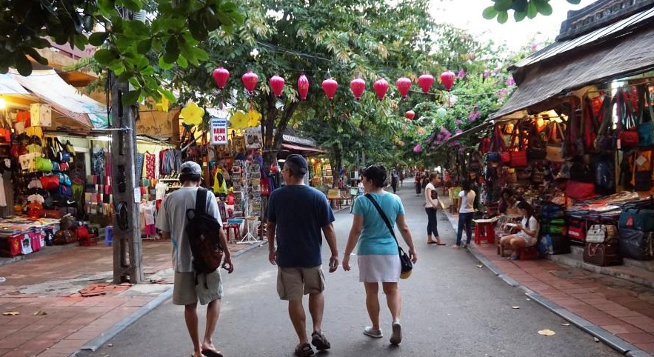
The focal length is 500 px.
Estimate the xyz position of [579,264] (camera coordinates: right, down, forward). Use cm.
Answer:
(428, 145, 848)

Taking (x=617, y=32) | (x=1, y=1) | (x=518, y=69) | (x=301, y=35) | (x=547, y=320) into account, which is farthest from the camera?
(x=301, y=35)

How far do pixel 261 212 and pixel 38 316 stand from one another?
8.17m

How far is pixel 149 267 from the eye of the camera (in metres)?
10.1

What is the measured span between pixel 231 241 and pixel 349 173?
22985 mm

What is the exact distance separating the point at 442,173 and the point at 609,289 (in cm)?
3583

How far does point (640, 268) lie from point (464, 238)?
233 inches

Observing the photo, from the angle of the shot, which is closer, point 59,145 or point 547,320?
point 547,320

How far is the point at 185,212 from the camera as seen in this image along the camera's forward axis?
4693 mm

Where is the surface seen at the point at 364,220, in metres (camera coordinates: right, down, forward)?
(0.38, 0.42, 5.06)

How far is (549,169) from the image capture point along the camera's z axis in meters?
11.8

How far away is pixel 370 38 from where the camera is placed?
13.1m

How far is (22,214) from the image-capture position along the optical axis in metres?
13.3

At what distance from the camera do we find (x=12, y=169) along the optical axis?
12870 millimetres

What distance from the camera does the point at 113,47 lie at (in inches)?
179

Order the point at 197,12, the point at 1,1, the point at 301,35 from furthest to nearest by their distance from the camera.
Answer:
the point at 301,35 > the point at 1,1 > the point at 197,12

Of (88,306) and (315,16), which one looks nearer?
(88,306)

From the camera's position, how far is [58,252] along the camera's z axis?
12.5m

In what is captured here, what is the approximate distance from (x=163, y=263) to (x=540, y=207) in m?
7.70

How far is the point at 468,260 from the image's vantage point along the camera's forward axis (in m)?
10.1

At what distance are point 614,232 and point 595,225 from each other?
327mm

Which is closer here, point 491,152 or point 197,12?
point 197,12

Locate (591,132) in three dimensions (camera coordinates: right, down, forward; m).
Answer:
(4.39, -0.77, 8.27)
